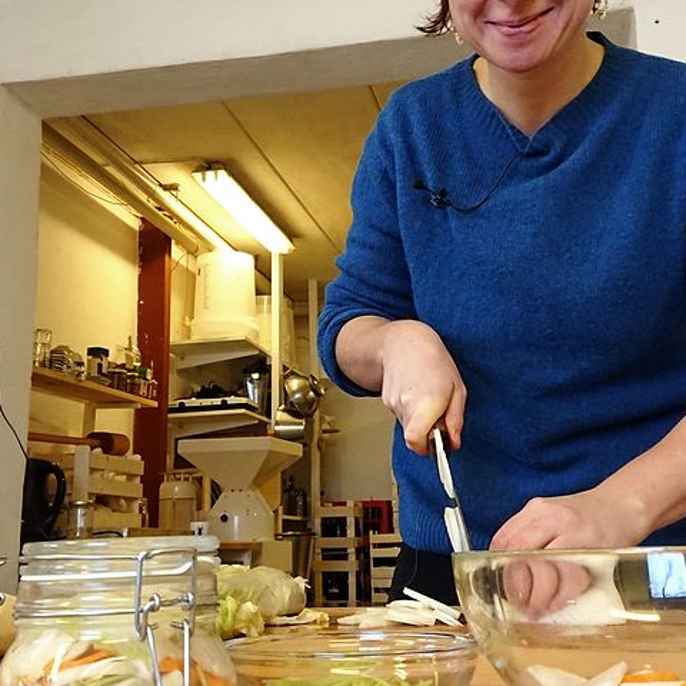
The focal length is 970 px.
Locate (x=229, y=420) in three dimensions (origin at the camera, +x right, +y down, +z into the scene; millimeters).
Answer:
(-569, 389, 4864)

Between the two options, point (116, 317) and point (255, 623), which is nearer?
point (255, 623)

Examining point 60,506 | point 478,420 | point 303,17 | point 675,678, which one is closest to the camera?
point 675,678

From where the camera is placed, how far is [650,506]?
645mm

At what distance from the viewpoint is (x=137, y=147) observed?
4.05m

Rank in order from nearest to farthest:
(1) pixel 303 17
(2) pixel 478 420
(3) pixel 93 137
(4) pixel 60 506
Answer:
(2) pixel 478 420, (1) pixel 303 17, (4) pixel 60 506, (3) pixel 93 137

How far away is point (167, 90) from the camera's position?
8.77 feet

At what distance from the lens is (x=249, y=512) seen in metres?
3.94

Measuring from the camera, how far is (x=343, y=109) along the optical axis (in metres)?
3.77

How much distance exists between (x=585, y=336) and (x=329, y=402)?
5986 mm

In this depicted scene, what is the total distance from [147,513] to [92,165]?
5.20 feet

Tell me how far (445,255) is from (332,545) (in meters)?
4.71

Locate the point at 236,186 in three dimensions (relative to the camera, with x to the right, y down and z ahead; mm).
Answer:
(-474, -696, 4296)

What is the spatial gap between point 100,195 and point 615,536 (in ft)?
13.2

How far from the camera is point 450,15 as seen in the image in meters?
0.94

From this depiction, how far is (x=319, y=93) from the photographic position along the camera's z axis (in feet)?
11.8

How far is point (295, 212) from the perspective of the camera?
493 cm

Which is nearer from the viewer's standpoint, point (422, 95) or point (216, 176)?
point (422, 95)

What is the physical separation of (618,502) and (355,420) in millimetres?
6159

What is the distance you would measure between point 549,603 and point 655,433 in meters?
0.56

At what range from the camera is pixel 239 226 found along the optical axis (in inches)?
198

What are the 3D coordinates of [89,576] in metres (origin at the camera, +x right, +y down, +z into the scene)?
(-0.12, 0.11, 0.46)

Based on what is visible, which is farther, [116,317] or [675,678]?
[116,317]
